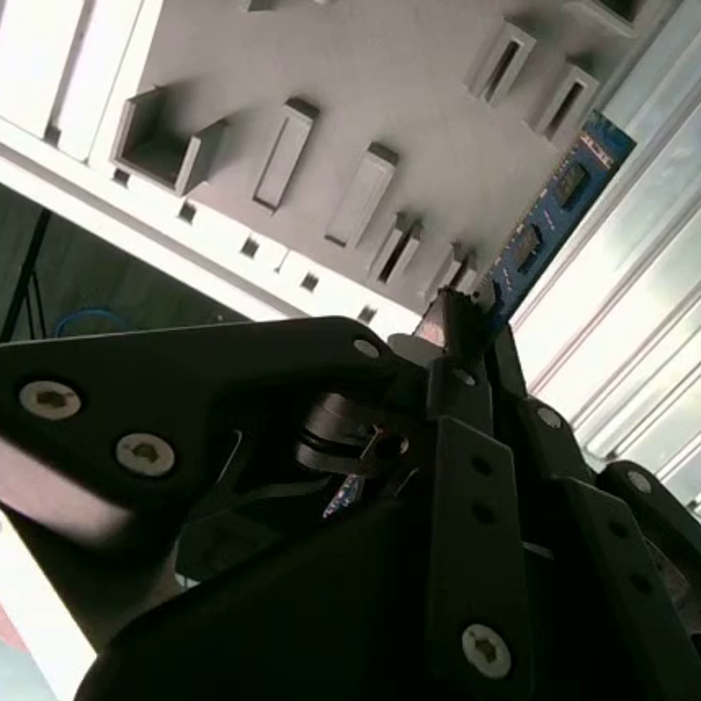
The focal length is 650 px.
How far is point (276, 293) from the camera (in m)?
0.397
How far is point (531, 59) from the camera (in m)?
0.316
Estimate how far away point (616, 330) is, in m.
0.401
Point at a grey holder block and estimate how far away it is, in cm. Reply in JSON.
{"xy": [375, 175], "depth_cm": 33.9}
